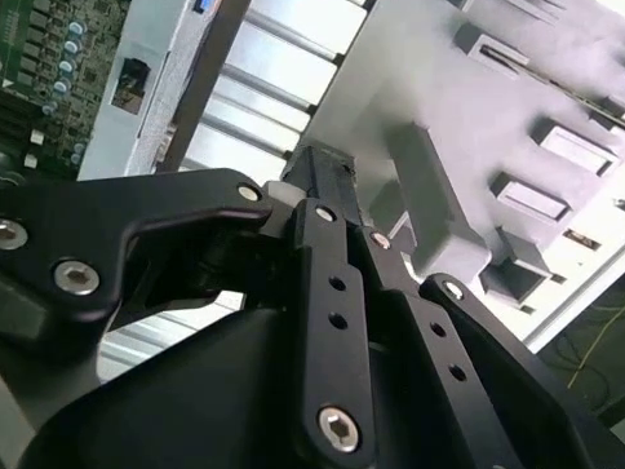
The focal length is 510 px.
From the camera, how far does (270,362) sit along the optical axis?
0.082m

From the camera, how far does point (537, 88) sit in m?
0.341

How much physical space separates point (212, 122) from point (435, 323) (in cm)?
29.2

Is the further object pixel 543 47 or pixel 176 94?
pixel 543 47

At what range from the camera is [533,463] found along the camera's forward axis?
9.9 centimetres

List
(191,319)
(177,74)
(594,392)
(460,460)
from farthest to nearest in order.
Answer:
(594,392), (191,319), (177,74), (460,460)

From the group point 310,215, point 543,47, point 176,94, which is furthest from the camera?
point 543,47

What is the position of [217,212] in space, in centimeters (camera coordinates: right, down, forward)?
(-1.9, -0.5, 10.4)

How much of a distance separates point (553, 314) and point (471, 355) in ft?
1.317

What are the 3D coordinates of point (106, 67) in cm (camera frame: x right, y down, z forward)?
(-13.2, -10.7, 31.5)

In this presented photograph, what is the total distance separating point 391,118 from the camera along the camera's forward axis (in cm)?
35.2

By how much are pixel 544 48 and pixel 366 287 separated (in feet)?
0.926

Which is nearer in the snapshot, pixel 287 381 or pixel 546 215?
pixel 287 381

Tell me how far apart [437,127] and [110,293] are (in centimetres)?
31.7

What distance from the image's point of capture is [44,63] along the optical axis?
12.30 inches

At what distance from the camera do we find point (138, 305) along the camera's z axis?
10.0 centimetres

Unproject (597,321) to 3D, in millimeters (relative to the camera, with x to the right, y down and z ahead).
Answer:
(867, 262, 1614)

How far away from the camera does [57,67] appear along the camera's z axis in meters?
0.315

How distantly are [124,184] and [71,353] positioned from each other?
3.6cm

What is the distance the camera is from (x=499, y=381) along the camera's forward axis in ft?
0.360

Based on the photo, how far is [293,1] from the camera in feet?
1.025

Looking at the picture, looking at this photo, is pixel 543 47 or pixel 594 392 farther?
pixel 594 392

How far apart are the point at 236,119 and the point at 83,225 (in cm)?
28.8
